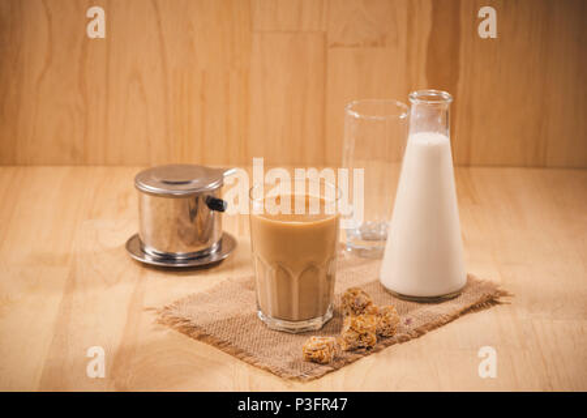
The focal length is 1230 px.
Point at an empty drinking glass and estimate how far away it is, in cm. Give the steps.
Location: (377, 166)
Opposite edges: (365, 256), (378, 99)
Apparent size = sqrt((378 - 365)**2 + (256 - 99)**2) = 158 px
True size ~ 13.8 cm
Depth = focal length * true size / apparent size = 1230 * 13.8 / 158 = 107.4 cm
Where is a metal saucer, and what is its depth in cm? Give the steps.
Location: (181, 263)
Opposite edges: (131, 255), (235, 247)
Apparent size = sqrt((235 - 131)**2 + (255 - 247)**2) = 104 px
True size ~ 9.2 cm
Depth = focal length * true size / apparent size = 1230 * 9.2 / 104 = 108.8 cm
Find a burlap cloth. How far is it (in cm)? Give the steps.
Location: (281, 348)
Opposite edges: (161, 321), (505, 295)
Apparent size = sqrt((505 - 161)**2 + (321 - 295)**2) = 345 px
True size ~ 27.0 cm
Depth = focal length * true size / apparent size = 1230 * 27.0 / 345 = 96.3 cm
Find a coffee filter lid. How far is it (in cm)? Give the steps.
Location: (179, 179)
Opposite edges: (135, 182), (223, 178)
Apparent size = sqrt((223 - 135)**2 + (182 - 178)**2) = 88 px
True size ~ 7.6 cm
Depth = focal length * true size / apparent size = 1230 * 7.6 / 88 = 106.2 cm
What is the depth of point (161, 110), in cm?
128.4
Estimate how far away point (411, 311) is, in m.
0.977
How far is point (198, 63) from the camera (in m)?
1.268
